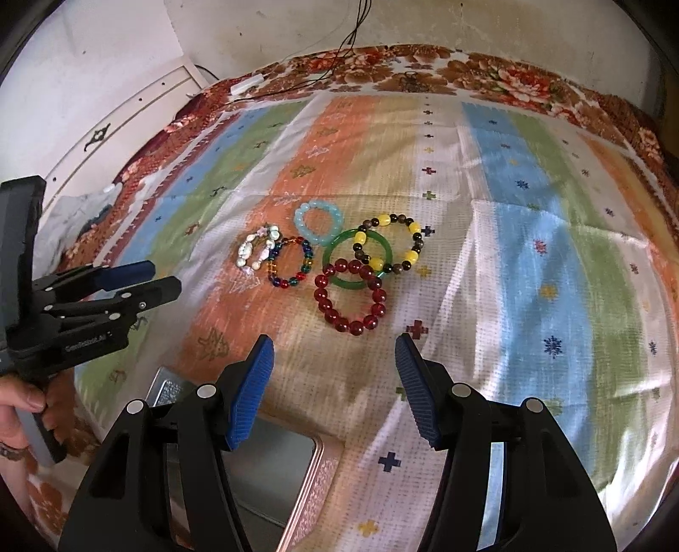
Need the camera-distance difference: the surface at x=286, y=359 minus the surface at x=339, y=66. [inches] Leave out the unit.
-17.8

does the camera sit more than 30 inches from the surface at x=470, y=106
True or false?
False

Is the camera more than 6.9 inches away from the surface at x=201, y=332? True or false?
True

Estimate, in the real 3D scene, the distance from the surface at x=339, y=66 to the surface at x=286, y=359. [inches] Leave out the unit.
35.9

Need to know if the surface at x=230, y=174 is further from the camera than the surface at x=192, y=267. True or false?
True

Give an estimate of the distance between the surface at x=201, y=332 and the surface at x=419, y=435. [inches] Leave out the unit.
9.1

